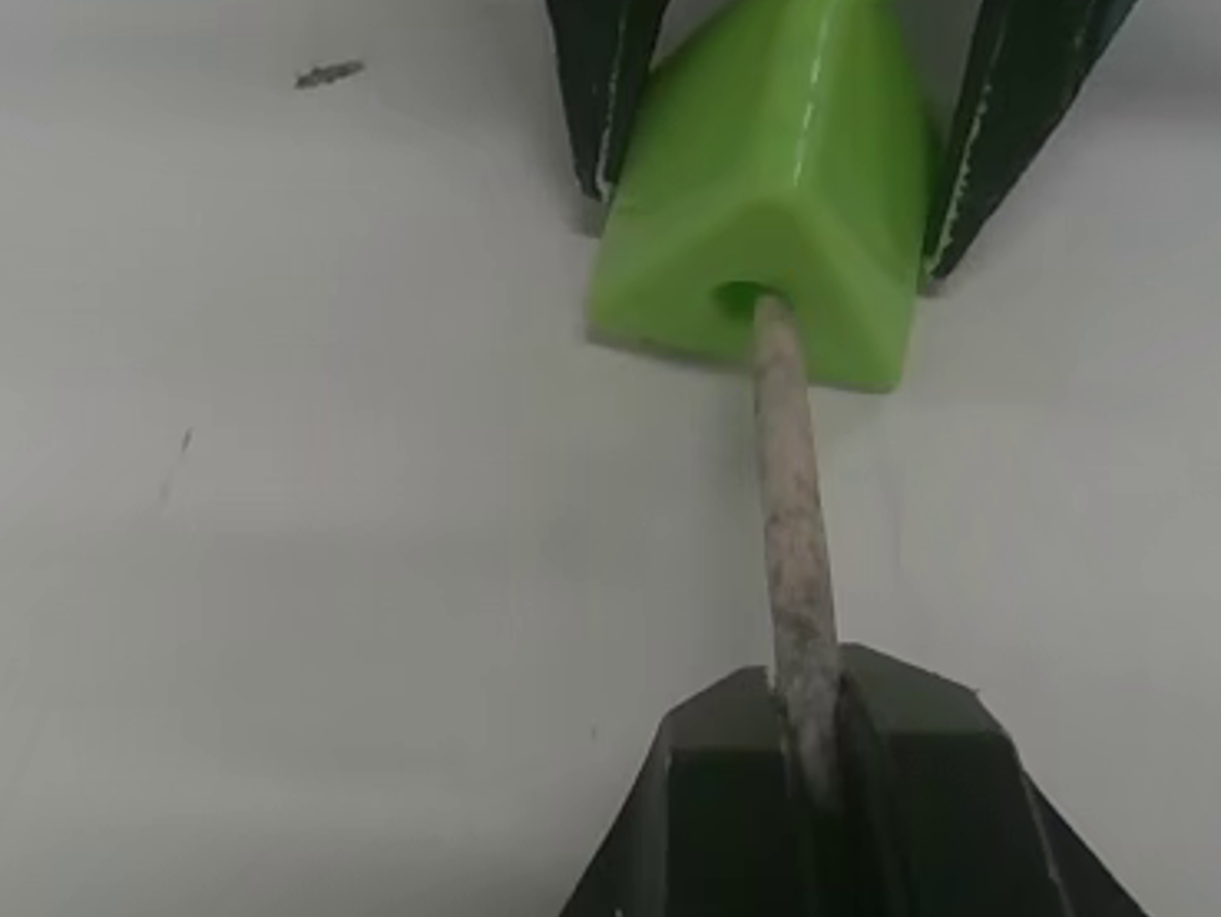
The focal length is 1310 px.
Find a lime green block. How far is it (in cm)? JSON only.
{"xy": [779, 153], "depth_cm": 11.1}
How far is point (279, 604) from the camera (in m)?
0.118
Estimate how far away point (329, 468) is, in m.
0.124
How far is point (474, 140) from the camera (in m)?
0.140
